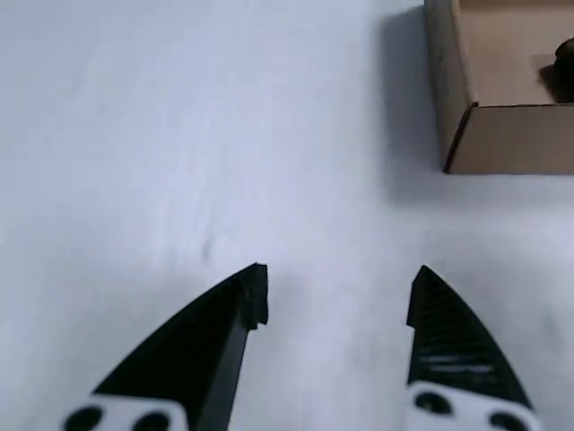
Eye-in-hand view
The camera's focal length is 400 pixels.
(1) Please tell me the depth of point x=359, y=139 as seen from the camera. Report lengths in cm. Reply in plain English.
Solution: The camera sees point x=359, y=139 at a depth of 25.1 centimetres.
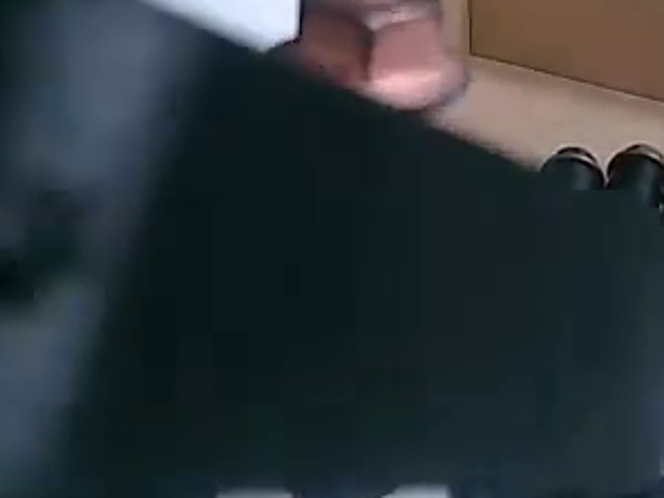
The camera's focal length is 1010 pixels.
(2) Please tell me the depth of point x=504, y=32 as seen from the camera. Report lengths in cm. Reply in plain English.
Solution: The camera sees point x=504, y=32 at a depth of 41.3 centimetres.
